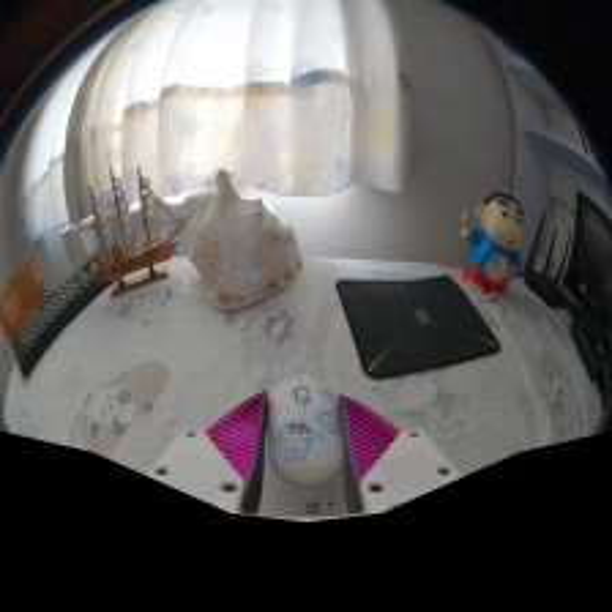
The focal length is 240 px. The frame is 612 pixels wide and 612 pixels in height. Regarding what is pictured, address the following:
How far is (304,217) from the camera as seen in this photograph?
0.68 metres

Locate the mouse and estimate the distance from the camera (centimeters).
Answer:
(304,430), 11.6 centimeters

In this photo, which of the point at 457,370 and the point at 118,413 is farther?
the point at 457,370

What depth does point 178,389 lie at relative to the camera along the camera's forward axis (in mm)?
225

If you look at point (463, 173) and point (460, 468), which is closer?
point (460, 468)

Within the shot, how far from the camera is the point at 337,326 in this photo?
0.32m

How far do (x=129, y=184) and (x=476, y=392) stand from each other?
93.0 centimetres

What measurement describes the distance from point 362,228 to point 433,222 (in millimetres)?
235

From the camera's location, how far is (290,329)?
0.32m

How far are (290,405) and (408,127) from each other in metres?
0.64

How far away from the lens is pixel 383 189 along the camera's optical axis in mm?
601

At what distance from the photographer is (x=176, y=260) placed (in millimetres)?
466

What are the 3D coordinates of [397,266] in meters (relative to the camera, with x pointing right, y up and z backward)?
(0.190, 0.081, -0.470)

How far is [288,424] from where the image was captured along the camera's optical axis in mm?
119

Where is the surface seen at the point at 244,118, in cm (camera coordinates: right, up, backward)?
(-14.6, 44.1, -42.0)

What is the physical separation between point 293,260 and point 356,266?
0.413 feet

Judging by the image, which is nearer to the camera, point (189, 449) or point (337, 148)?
point (189, 449)

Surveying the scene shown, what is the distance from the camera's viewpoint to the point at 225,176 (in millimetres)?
307
